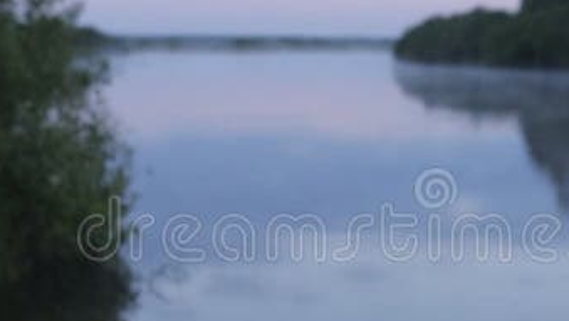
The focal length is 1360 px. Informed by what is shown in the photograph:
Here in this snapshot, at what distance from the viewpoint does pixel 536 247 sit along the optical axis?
1686 centimetres

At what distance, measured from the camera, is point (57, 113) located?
14.1 m

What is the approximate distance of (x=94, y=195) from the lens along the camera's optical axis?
45.5 feet

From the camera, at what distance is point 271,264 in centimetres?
1557

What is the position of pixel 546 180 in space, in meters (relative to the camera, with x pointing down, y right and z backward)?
(0.35, 4.56, -23.58)

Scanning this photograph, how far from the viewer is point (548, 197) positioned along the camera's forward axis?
21504mm

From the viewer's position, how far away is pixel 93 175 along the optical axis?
45.7ft

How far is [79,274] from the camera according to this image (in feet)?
45.9

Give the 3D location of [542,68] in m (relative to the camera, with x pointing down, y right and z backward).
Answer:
(-5.21, 14.58, -76.56)

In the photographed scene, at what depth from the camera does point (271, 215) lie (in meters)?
19.0

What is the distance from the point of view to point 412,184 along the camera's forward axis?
75.4ft

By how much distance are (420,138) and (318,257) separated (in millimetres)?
16786

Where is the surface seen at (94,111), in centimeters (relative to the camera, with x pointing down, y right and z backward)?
(-51, -199, -1443)
